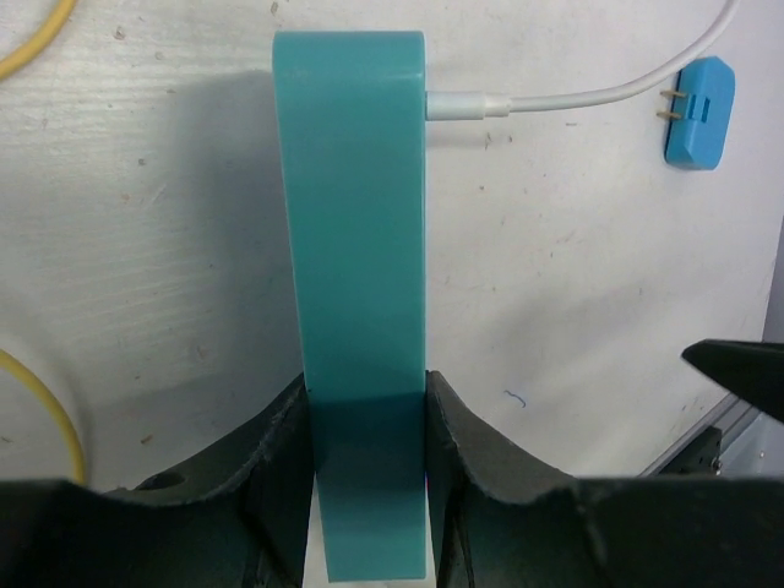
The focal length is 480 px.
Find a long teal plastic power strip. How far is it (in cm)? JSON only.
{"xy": [349, 88], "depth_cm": 9.5}
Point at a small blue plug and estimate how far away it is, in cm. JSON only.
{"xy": [703, 98], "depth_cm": 29.0}
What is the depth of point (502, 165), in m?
0.214
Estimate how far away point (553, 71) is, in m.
0.223
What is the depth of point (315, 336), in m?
0.115
